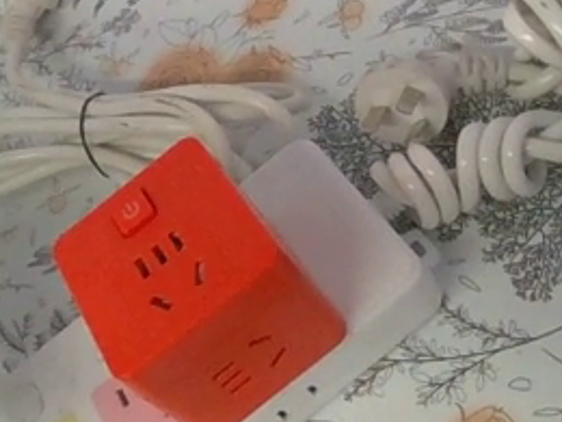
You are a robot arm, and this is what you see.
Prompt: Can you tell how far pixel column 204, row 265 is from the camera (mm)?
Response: I'd say 266 mm.

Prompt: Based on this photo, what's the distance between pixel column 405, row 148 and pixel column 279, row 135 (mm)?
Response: I'd say 49 mm.

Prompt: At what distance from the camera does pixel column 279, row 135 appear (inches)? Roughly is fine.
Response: Pixel column 279, row 135 sits about 14 in away.

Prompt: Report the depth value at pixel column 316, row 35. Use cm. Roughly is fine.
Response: That's 41 cm.

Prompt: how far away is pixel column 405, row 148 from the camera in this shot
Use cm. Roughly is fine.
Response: Estimated at 35 cm.

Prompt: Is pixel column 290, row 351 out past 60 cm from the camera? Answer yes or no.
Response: No

